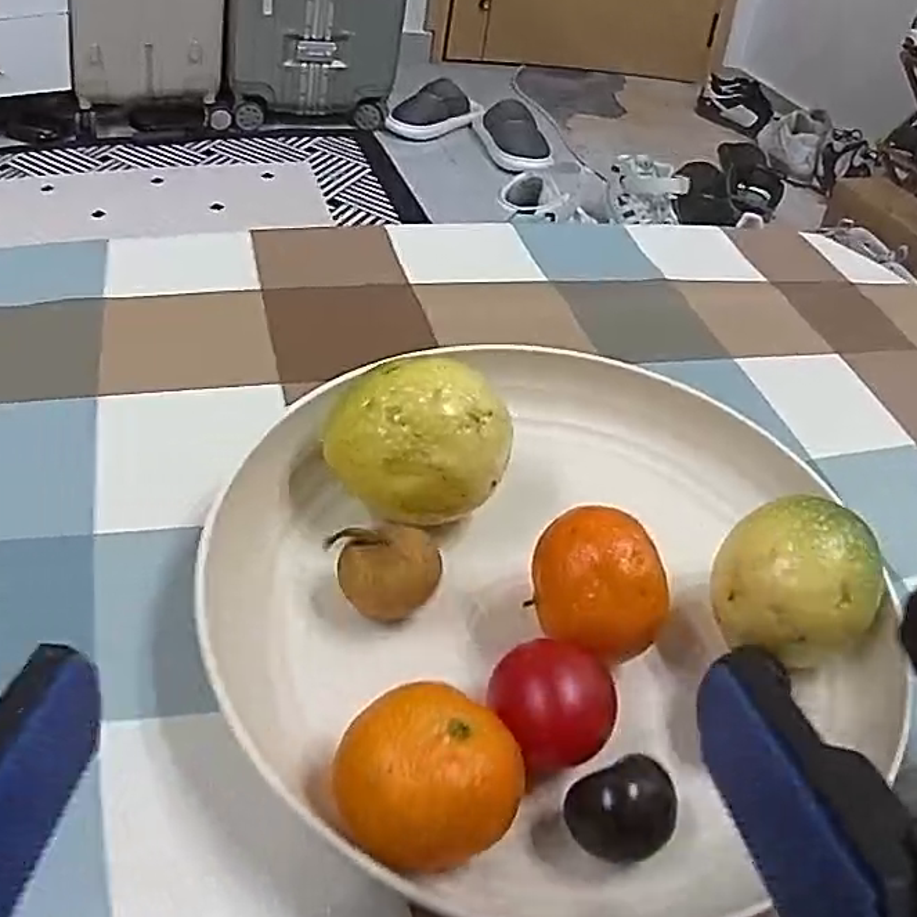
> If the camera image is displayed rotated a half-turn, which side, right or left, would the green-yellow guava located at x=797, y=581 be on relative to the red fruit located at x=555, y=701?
Left
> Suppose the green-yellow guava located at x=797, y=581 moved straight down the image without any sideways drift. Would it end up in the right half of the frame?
Yes
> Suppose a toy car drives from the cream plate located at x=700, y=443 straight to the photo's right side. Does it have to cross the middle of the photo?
No
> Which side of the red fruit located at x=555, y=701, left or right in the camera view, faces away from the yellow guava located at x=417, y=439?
Right
